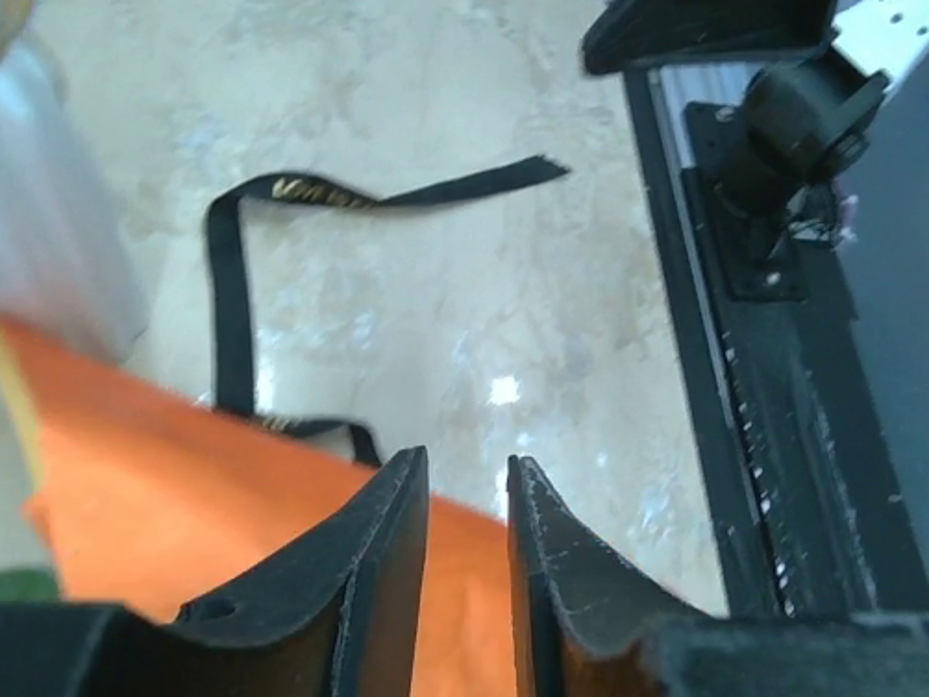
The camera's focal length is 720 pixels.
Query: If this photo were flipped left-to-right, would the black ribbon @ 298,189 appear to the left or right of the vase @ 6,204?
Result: left
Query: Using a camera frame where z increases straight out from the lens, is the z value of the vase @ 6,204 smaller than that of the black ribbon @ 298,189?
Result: yes
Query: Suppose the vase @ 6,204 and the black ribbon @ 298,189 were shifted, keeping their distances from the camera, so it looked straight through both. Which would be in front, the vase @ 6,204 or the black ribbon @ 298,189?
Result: the vase
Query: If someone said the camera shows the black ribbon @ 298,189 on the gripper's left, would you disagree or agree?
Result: agree
